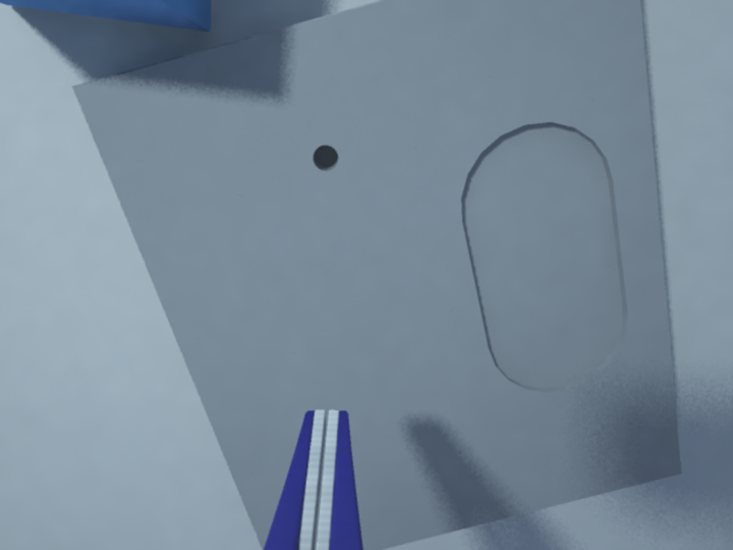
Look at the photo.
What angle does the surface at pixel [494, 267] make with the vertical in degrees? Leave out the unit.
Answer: 90
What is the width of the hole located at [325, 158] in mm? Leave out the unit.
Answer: 7
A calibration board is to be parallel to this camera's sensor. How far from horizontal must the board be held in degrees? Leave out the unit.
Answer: 18
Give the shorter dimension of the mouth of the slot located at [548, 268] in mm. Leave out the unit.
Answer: 47
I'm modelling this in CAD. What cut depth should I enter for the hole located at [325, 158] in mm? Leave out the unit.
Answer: 10
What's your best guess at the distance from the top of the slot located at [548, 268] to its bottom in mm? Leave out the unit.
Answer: 3
